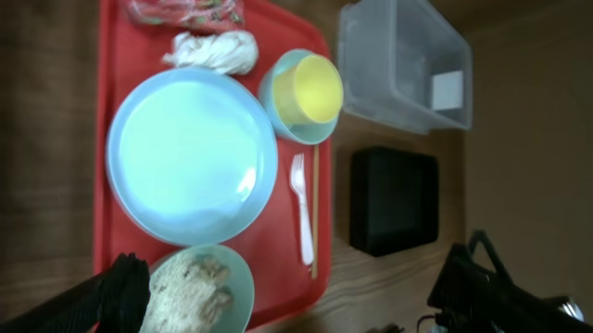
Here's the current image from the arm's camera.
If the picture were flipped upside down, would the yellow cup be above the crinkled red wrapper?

yes

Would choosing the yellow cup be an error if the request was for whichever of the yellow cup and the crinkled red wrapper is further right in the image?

no

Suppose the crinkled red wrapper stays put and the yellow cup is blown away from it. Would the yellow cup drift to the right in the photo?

yes

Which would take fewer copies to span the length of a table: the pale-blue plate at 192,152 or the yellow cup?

the pale-blue plate

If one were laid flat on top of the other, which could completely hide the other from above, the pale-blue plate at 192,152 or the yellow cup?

the pale-blue plate

